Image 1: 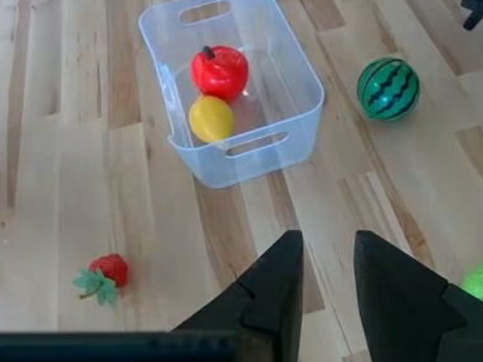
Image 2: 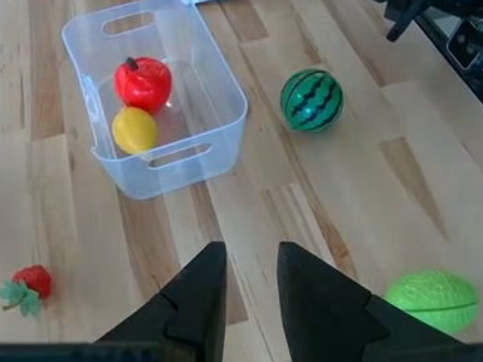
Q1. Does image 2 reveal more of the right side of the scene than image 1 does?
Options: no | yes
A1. yes

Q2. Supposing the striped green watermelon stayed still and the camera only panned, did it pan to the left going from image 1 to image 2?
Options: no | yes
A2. no

